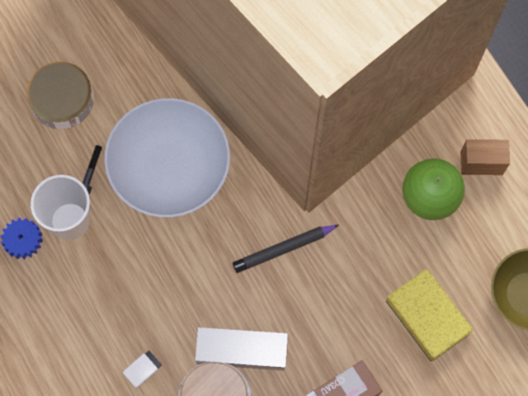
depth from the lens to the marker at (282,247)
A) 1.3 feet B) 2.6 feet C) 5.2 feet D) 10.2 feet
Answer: C
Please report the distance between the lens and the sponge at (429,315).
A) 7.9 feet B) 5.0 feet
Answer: B
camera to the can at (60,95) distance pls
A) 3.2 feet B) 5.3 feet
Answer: B
